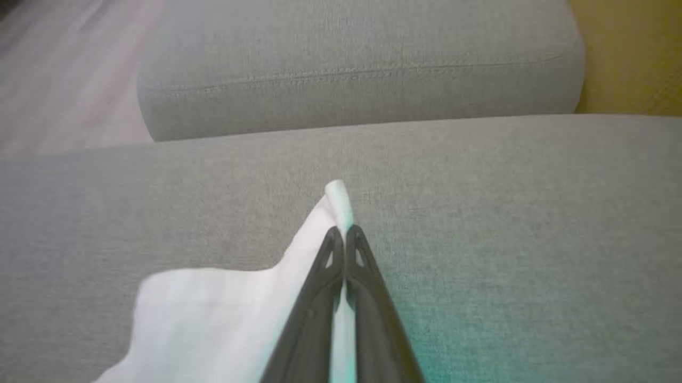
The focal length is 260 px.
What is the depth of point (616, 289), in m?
0.12
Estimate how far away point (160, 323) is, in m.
0.12
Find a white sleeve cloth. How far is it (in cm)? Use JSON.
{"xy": [211, 311], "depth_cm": 12.2}
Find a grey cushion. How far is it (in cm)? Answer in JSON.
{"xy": [259, 65], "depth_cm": 27.8}
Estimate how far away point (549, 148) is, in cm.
16.7
